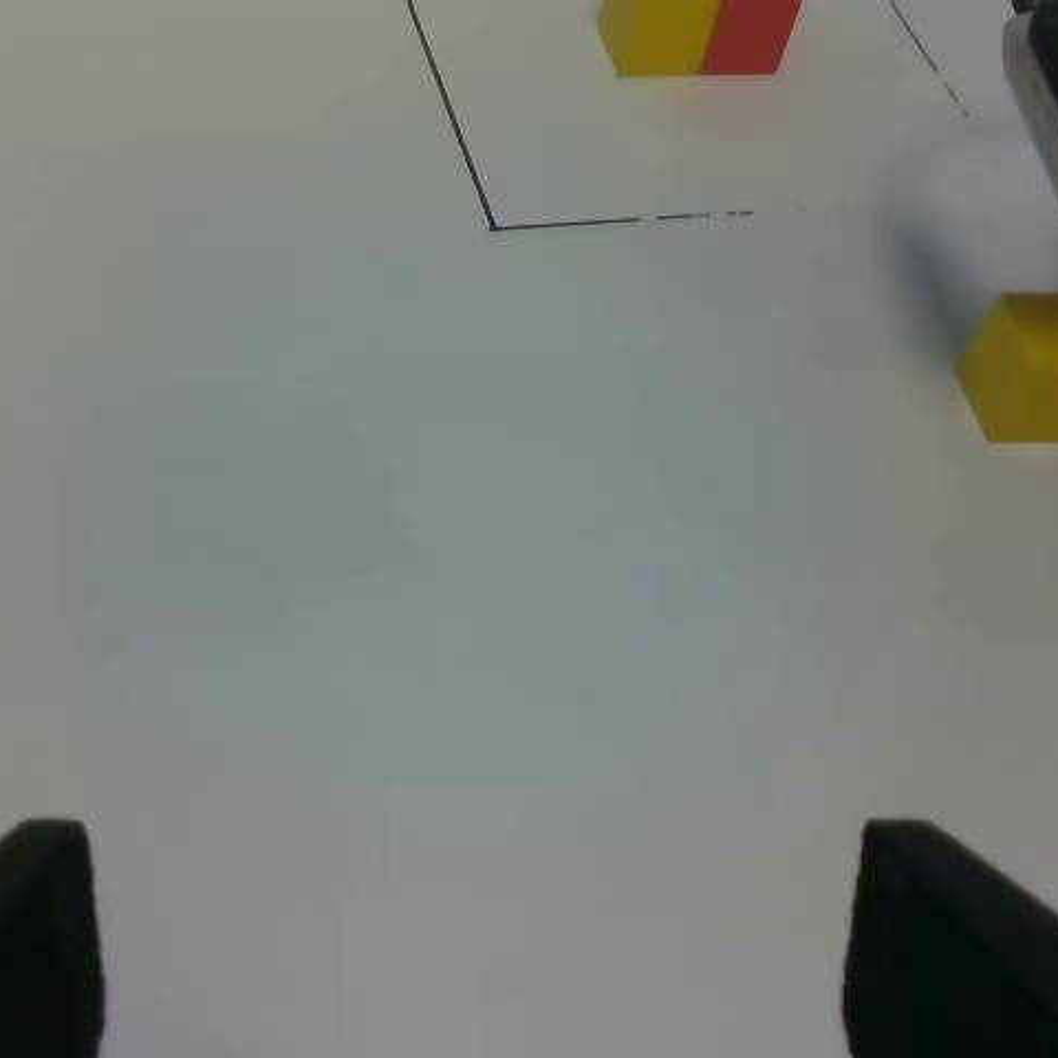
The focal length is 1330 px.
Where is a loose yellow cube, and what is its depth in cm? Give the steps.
Position in the image: (1048, 364)
Edges: (1049, 294), (1049, 441)
Apparent span = 441 - 294 = 147 px
Actual span ~ 5.1 cm
Distance = focal length * actual span / apparent span = 1330 * 5.1 / 147 = 46.1 cm
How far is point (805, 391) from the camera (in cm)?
47.7
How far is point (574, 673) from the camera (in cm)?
39.2
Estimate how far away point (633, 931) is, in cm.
34.5
